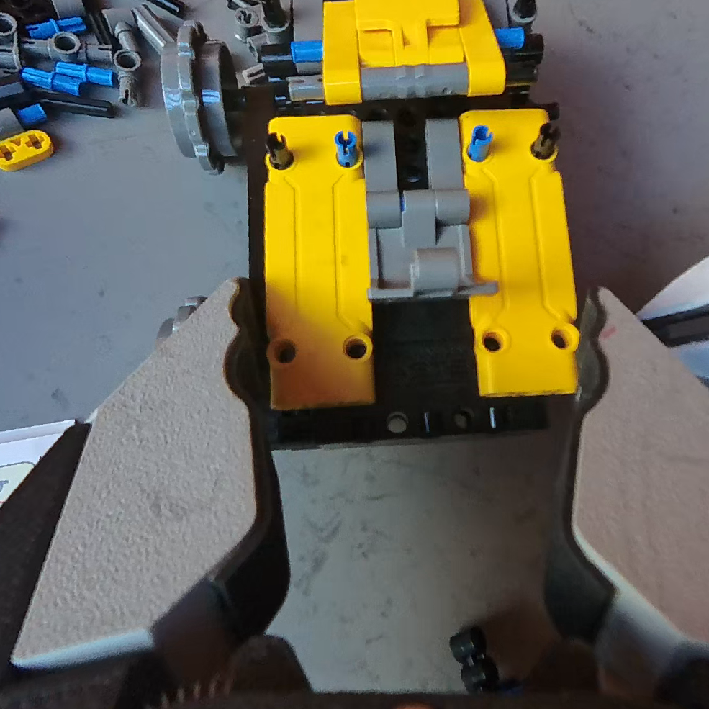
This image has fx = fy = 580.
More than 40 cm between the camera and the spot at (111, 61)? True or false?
false

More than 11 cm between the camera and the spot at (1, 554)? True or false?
false

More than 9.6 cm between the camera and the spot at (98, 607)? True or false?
false

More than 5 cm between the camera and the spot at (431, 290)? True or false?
true

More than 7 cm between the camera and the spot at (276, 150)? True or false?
true

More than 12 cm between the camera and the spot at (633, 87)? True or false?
true

